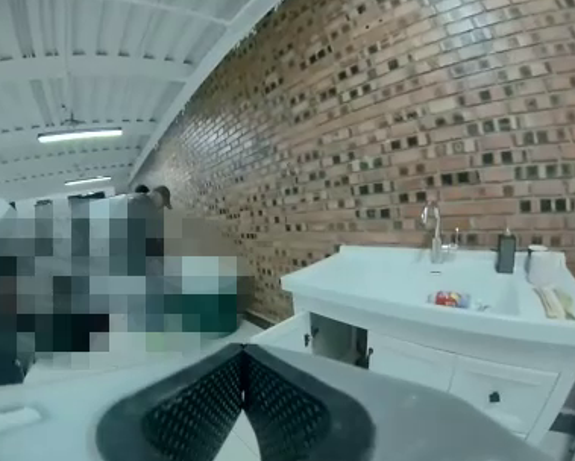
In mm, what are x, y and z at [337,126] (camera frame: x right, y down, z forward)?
(281, -555, 1195)

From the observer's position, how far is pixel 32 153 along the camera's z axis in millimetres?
2751

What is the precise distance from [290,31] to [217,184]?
1451 mm

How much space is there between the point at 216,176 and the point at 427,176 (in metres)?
1.795

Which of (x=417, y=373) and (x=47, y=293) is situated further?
(x=417, y=373)

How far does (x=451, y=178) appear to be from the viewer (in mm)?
882

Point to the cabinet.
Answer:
[472,373]

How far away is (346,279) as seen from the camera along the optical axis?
2.879 ft

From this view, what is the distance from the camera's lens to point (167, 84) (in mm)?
2536

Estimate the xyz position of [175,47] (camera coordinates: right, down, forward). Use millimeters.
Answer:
(-1121, -2008, 1904)

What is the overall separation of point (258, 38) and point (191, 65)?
1.383m

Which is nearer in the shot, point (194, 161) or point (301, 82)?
point (301, 82)

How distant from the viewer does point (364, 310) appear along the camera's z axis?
2.428 ft

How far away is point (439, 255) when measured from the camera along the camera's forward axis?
0.902m

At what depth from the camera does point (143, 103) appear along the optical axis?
9.196 ft

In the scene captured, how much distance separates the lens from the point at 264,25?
135.6 cm

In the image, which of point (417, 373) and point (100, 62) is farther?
point (100, 62)

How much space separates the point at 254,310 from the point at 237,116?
1.755 meters
